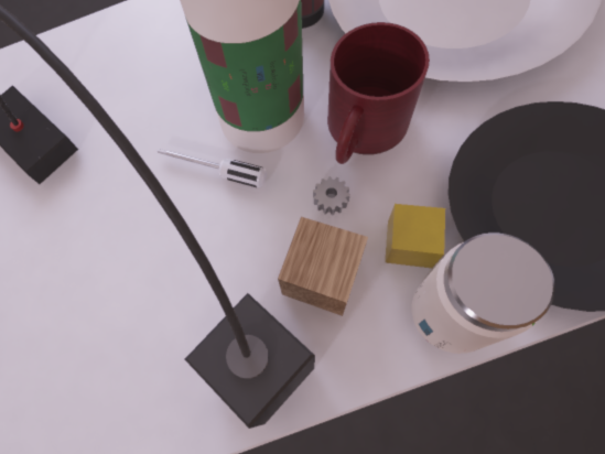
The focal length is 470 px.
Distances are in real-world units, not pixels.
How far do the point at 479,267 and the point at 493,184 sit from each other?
6.50 inches

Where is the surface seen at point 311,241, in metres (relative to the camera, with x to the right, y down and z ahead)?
(0.006, 0.012, 0.383)

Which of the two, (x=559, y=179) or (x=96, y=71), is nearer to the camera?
(x=559, y=179)

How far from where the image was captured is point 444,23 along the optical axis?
52.2 cm

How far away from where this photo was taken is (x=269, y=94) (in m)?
0.393

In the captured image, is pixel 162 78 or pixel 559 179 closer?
pixel 559 179

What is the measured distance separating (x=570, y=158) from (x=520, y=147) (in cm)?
4.3

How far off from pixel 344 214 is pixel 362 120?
0.087 meters

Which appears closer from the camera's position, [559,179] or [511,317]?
[511,317]

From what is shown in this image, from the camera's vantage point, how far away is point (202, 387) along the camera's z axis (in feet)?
1.300

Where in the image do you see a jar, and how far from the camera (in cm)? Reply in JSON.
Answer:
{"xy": [483, 293], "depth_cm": 30.8}

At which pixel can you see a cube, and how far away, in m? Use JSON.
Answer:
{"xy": [322, 265], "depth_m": 0.376}

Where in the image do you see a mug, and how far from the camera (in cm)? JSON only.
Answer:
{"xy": [374, 74], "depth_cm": 47.8}

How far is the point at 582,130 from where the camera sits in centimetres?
46.2

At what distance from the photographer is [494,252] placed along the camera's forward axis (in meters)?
0.317

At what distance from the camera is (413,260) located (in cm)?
41.8

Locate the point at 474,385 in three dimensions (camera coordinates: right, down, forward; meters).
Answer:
(0.361, 0.338, 1.065)

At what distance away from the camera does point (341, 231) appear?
15.18 inches

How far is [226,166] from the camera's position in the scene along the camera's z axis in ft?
1.478

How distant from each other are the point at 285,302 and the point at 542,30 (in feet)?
1.217

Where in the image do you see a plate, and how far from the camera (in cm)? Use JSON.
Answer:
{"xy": [582, 201], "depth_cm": 44.7}
